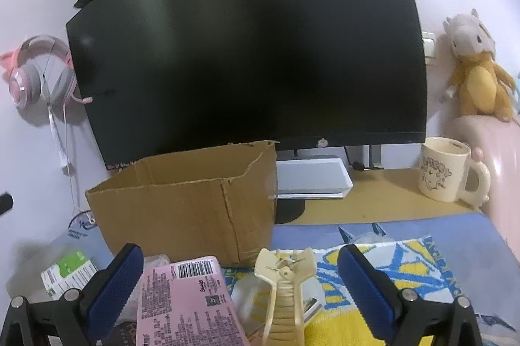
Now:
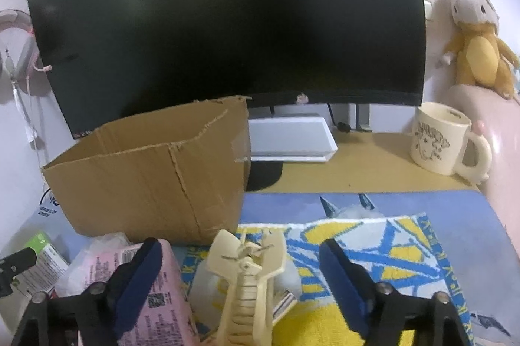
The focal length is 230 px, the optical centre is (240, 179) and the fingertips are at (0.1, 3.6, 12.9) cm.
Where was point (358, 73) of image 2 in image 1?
[368, 117]
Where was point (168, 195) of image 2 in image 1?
[215, 221]
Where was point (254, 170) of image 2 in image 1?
[281, 206]
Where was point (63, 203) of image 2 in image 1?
[103, 226]
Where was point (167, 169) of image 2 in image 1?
[218, 199]
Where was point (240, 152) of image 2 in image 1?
[271, 190]
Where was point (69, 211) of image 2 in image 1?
[109, 233]
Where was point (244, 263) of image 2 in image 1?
[283, 271]
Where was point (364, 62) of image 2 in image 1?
[373, 107]
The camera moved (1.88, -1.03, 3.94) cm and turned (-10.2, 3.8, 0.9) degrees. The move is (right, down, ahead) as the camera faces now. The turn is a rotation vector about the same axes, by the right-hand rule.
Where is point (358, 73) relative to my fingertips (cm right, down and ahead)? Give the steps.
Match in image 1: (368, 117)
Lens distortion: too large to triangulate
Depth ~ 22.1 cm
Right of the camera ~ 13.8 cm
Down from the camera ~ -12.4 cm
From the fingertips = (right, down, depth) - fingertips = (13.8, -12.4, 22.1) - (0.1, 3.6, 12.9) = (13.7, -16.0, 9.2) cm
Between the fingers? no
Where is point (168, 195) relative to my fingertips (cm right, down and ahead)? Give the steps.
Match in image 1: (215, 221)
Lens distortion: too large to triangulate
Depth ~ 16.8 cm
Right of the camera ~ -5.4 cm
Down from the camera ~ 1.1 cm
From the fingertips = (right, down, depth) - fingertips = (-5.4, 1.1, 16.8) - (0.1, 3.6, 12.9) = (-5.5, -2.5, 3.9) cm
Between the fingers? no
